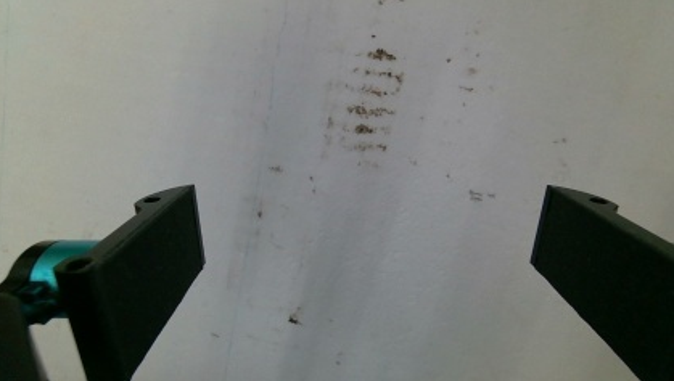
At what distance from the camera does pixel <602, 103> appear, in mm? Approximately 203 mm.
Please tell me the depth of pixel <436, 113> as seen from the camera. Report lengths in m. Somewhere near 0.212 m.
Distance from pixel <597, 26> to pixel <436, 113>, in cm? roughly 10.1 cm
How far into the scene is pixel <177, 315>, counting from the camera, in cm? Approximately 24.3 cm.
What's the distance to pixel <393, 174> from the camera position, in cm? Estimated at 21.9 cm.
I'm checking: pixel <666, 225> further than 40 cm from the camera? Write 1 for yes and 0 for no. 0
